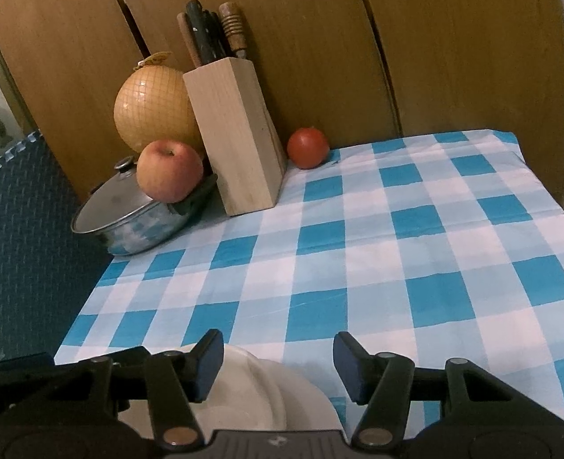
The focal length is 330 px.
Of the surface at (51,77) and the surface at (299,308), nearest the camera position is the surface at (299,308).
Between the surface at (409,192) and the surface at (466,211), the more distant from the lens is the surface at (409,192).
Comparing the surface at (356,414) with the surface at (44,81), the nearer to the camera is the surface at (356,414).
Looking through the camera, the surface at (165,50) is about 49 cm away.
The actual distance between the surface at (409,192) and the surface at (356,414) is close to 29 cm.
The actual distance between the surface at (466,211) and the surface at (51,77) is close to 80 cm.
